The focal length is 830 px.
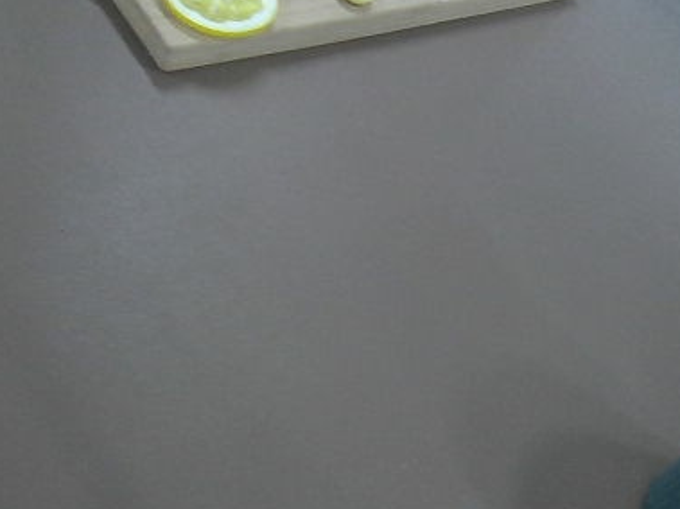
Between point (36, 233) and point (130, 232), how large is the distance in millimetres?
37

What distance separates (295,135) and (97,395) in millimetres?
176

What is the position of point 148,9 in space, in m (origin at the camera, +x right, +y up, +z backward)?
(-0.093, 0.118, -0.417)

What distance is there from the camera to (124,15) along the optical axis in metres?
0.428

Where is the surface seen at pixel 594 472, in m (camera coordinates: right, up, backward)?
(0.113, -0.097, -0.362)

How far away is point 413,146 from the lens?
17.78 inches

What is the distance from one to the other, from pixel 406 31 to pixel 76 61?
20.0 cm

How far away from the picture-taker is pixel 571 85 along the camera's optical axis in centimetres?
53.9

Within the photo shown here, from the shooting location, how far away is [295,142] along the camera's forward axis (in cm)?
42.3

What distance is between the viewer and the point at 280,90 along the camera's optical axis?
1.449 ft

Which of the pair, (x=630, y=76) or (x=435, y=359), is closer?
(x=435, y=359)

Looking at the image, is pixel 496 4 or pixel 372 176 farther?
pixel 496 4

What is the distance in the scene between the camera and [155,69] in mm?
420

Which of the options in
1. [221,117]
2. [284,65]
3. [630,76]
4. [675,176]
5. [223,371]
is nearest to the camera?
[223,371]

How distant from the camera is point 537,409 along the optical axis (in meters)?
0.372

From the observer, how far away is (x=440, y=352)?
0.374 meters

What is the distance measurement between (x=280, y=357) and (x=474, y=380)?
0.090m

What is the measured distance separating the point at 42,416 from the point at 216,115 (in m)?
0.179

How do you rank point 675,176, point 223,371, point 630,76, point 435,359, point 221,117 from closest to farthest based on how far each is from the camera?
point 223,371
point 435,359
point 221,117
point 675,176
point 630,76

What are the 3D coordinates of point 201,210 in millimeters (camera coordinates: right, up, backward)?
(-61, 19, -377)

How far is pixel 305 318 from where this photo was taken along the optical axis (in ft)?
1.183

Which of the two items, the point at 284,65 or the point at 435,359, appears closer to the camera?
the point at 435,359

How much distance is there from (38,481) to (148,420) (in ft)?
0.144
